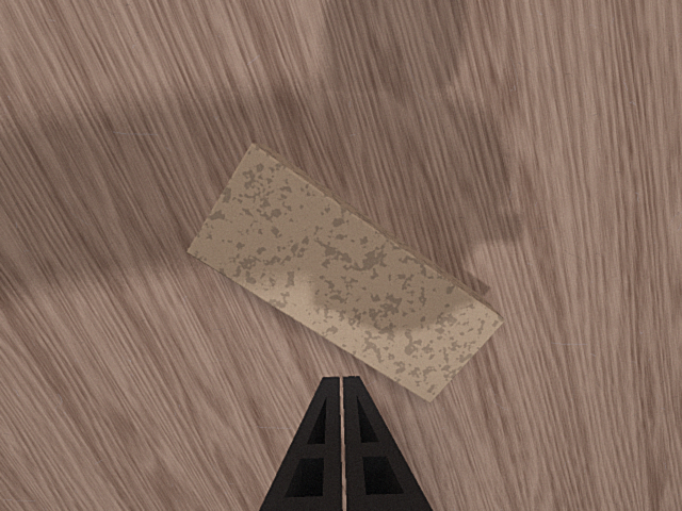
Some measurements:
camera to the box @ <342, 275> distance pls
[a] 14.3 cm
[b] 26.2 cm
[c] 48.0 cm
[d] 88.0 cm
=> a
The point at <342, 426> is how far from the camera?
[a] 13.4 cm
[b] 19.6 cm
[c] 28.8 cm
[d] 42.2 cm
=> b
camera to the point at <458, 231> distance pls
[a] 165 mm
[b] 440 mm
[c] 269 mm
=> a
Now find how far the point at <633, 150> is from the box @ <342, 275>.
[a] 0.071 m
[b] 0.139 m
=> b
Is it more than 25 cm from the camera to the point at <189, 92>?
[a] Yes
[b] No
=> b
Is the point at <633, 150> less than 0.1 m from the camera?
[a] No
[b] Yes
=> a
